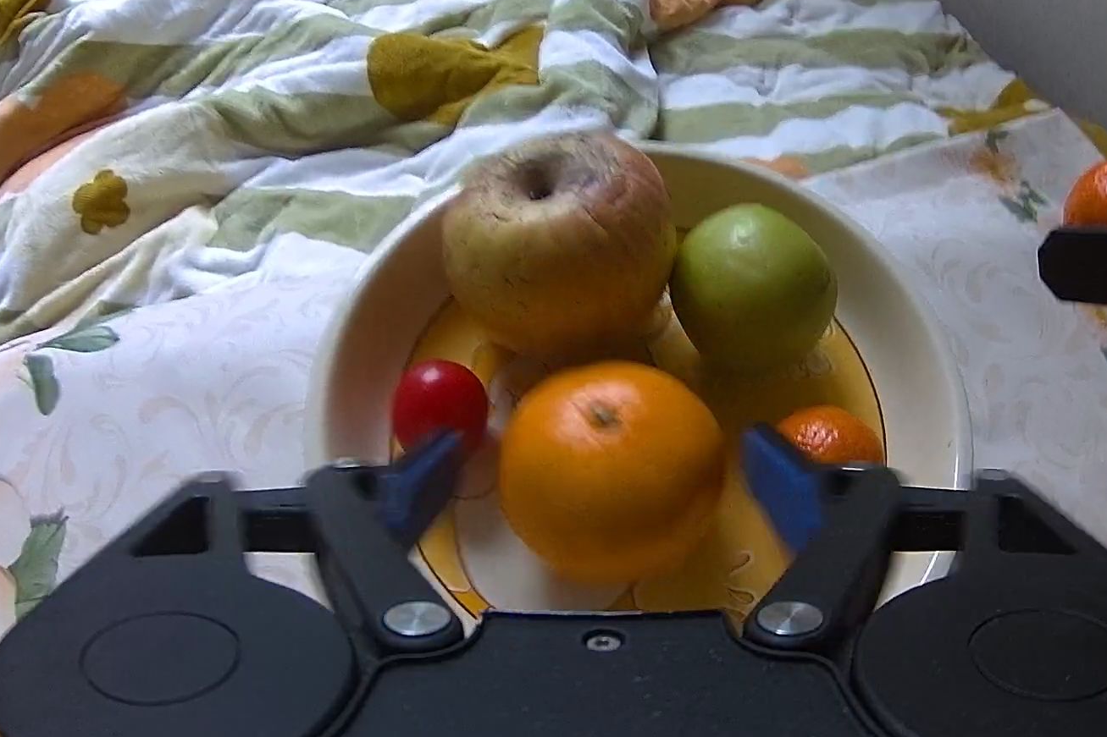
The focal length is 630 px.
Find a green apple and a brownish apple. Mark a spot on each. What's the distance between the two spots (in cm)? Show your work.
Green apple: pixel (753, 287), depth ≈ 17.5 cm
Brownish apple: pixel (558, 244), depth ≈ 16.4 cm
Gap in the image plane ≈ 5.5 cm
Depth gap = 17.5 − 16.4 = 1.1 cm
Distance = √(gap in the image plane² + depth gap²) = √(5.5² + 1.1²) = 5.6 cm
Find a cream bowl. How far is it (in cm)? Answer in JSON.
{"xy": [927, 329], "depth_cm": 18.6}
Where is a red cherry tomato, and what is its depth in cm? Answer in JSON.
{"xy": [440, 405], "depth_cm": 16.6}
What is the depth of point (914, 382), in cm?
18.5
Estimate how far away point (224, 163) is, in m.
0.498
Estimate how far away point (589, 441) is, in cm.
14.2
